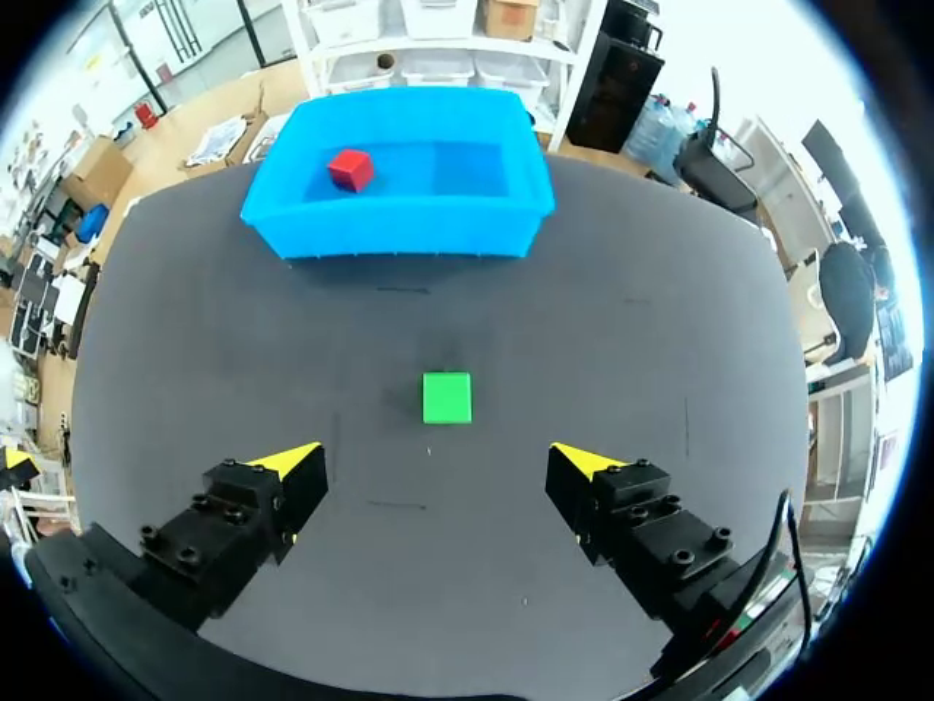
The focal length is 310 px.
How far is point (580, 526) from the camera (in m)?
0.082
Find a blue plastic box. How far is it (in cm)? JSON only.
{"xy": [397, 222], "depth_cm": 20.2}
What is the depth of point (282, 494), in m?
0.069
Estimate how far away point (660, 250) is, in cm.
26.0
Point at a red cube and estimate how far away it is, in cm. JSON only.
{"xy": [348, 167], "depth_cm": 23.4}
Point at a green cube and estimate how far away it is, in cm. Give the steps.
Location: (448, 399)
Endpoints: (447, 371), (447, 424)
Size in pixels = 424 - 371 = 53 px
Real size ≈ 3.2 cm
Depth = focal length * real size / size in pixels = 310 * 3.2 / 53 = 18.7 cm
